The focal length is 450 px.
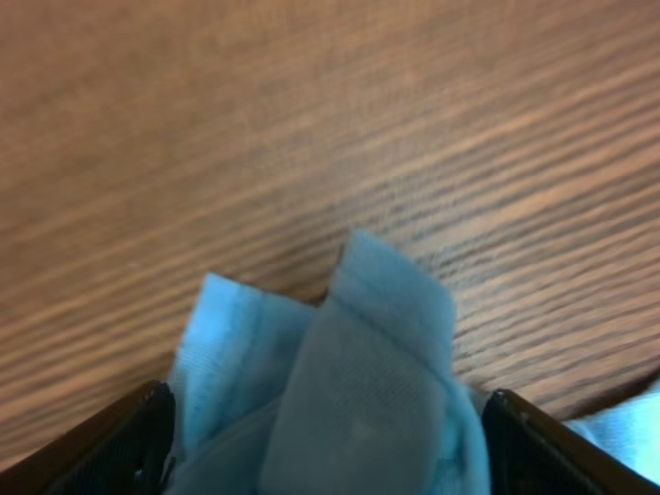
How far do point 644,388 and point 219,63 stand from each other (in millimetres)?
136

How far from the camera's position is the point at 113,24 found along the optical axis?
130mm

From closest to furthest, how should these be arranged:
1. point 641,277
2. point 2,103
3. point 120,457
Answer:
point 120,457, point 641,277, point 2,103

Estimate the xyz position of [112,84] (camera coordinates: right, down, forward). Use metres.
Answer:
(-0.062, -0.046, 0.127)

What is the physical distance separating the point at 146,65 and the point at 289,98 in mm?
43

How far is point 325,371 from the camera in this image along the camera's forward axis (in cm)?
10.5

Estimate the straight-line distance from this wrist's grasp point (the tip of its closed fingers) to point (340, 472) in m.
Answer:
0.016

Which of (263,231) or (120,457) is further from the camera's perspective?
(263,231)

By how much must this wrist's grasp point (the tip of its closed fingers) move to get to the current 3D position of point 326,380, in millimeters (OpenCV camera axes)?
(0, -3, 9)

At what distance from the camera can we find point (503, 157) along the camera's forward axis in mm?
115

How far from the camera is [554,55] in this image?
11.8cm

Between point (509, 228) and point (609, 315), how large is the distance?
3.1 centimetres

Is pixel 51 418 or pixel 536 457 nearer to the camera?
pixel 536 457

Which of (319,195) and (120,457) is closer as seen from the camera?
(120,457)

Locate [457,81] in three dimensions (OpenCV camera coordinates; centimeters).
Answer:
(3.4, -4.4, 11.9)

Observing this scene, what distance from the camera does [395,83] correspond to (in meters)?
0.120

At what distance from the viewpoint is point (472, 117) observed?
4.61 inches

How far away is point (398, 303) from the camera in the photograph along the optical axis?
0.355 feet

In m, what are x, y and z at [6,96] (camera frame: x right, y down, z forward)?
(-0.094, -0.044, 0.129)

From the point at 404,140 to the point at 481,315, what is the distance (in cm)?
4.9

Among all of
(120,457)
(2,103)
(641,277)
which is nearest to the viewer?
(120,457)

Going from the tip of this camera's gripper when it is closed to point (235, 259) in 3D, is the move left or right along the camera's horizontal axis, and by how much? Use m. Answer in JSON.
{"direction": "left", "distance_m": 0.024}

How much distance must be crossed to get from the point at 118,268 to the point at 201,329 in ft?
0.093

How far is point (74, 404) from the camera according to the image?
0.113 m

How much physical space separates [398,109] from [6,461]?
0.444ft

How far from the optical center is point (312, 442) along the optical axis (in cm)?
10.0

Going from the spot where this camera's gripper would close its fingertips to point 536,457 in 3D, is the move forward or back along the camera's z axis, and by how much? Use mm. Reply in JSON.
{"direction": "back", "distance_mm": 28}
